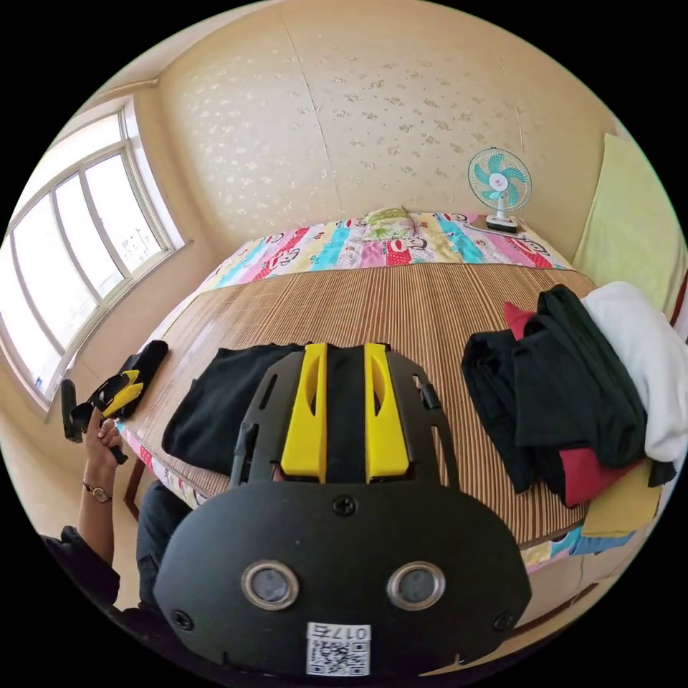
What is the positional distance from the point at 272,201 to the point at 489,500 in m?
2.077

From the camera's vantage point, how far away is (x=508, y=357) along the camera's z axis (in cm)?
30.2

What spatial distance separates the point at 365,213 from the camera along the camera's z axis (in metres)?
1.334

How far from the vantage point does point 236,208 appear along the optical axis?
143.3 cm

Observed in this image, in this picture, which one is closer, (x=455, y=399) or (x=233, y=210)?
(x=455, y=399)

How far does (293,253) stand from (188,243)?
4.381 ft

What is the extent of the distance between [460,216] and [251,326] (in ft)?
4.921

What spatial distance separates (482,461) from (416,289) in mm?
558

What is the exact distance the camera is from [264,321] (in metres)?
0.710

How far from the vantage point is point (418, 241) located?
92.4cm

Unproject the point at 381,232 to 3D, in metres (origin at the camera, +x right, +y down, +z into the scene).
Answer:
(0.219, -0.695, 1.060)

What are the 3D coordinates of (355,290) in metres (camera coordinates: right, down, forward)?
(0.039, -0.221, 0.723)

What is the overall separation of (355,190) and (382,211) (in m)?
0.310

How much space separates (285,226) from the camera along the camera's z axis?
5.004 feet

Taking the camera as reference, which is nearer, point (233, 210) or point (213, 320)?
point (213, 320)

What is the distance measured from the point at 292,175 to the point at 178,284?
1.375m

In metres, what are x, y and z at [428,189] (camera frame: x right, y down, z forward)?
(0.602, -1.147, 1.090)

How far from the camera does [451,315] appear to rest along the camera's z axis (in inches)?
21.31

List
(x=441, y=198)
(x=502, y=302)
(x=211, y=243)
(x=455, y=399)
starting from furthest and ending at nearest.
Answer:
(x=211, y=243), (x=441, y=198), (x=502, y=302), (x=455, y=399)

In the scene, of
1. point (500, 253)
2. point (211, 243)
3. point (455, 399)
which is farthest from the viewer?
point (211, 243)

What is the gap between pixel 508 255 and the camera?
70.1cm

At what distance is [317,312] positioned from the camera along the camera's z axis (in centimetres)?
68.1

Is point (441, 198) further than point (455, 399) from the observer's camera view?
Yes
